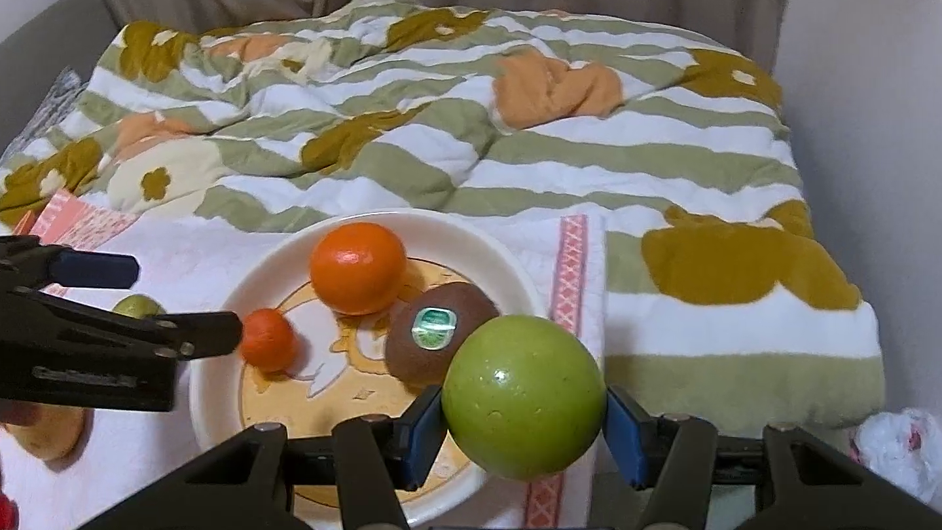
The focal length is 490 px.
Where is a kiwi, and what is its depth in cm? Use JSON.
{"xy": [436, 339], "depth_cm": 22.8}
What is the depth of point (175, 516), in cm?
5.1
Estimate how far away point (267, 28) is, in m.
1.095
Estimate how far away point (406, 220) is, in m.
0.299
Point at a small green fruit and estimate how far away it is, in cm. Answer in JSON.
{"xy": [137, 306], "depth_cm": 24.2}
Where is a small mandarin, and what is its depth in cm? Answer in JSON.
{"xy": [270, 339], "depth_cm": 24.2}
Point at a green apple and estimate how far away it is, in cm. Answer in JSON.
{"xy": [525, 397], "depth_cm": 11.8}
